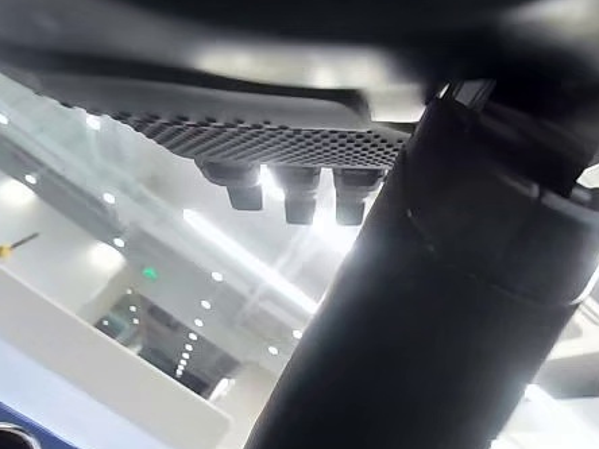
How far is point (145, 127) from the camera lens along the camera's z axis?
2.66 inches

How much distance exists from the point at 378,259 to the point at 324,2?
2.6cm

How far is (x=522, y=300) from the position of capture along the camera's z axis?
0.142 ft

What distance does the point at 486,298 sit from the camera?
4.4 centimetres

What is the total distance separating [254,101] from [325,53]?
0.038 feet

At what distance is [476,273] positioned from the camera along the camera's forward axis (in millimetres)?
44

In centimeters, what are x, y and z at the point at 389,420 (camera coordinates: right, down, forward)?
(1.1, 2.4, 4.6)

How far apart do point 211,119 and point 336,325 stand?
0.033 metres

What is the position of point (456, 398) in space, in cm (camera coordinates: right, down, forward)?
(1.9, 2.1, 4.5)

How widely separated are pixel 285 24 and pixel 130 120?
0.105ft

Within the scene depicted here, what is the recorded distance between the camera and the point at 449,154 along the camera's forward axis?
44 mm

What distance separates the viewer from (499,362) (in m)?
0.044

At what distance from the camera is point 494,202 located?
4.2cm

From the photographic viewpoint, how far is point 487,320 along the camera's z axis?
4.4 cm

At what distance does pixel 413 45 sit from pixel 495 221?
0.065 ft

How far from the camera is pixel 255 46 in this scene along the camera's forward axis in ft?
0.144

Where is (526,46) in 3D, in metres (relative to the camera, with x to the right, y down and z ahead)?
(0.023, -0.018, 0.041)
